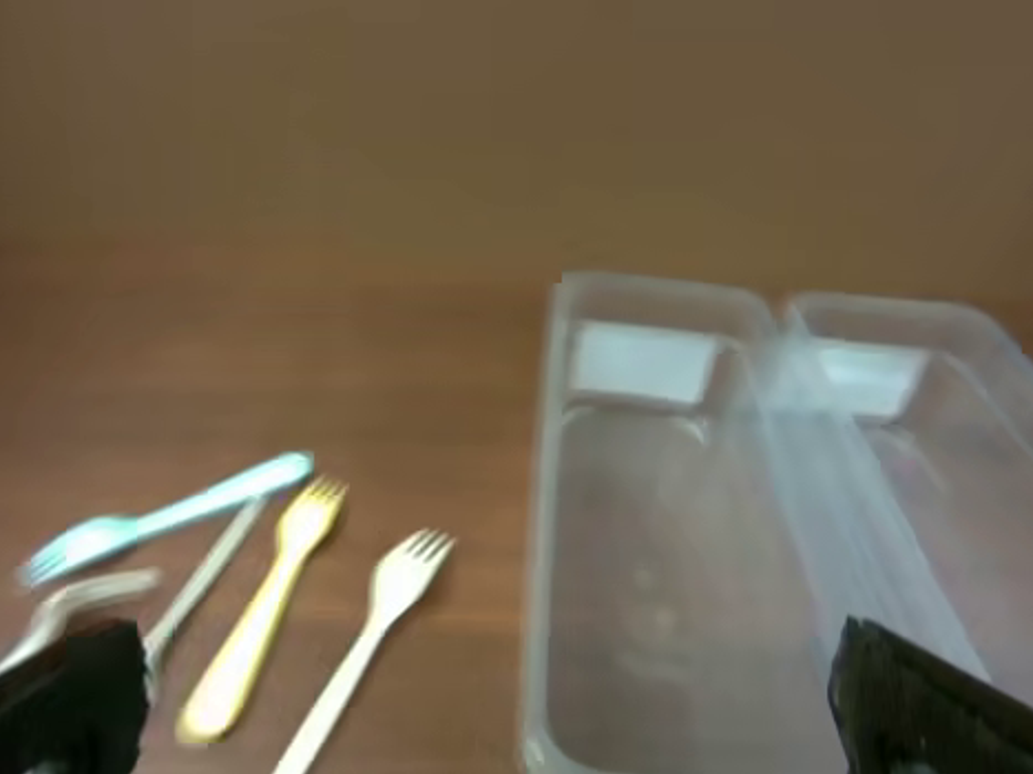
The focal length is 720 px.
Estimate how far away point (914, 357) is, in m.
0.464
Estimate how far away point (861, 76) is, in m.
0.549
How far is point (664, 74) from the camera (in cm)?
54.8
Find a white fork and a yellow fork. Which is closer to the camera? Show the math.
White fork: at (410, 565), depth ≈ 38.7 cm
Yellow fork: at (217, 697), depth ≈ 32.7 cm
Compare the depths: 32.7 < 38.7
Closer to the camera: yellow fork
